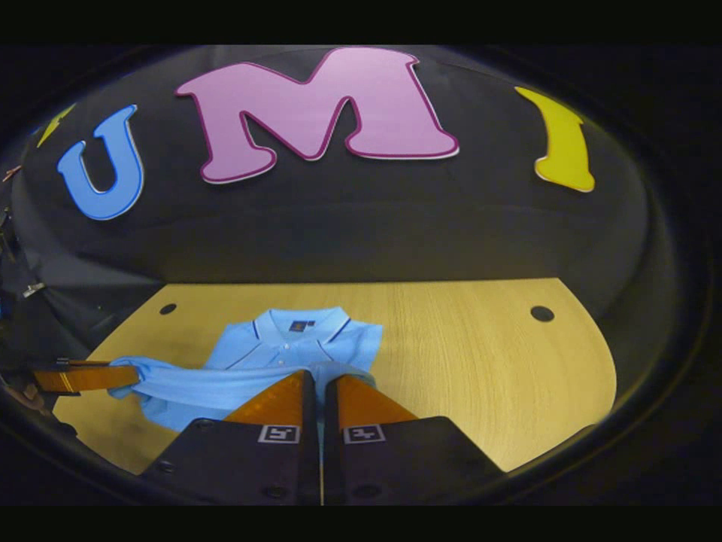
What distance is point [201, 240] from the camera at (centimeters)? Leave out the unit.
41.8
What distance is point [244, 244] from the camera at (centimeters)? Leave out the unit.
43.8
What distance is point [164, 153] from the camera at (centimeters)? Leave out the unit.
22.8
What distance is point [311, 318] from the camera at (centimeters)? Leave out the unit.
43.3
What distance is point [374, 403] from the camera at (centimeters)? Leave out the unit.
9.4
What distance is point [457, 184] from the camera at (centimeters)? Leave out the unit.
32.4
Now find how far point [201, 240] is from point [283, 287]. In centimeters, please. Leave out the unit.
24.6
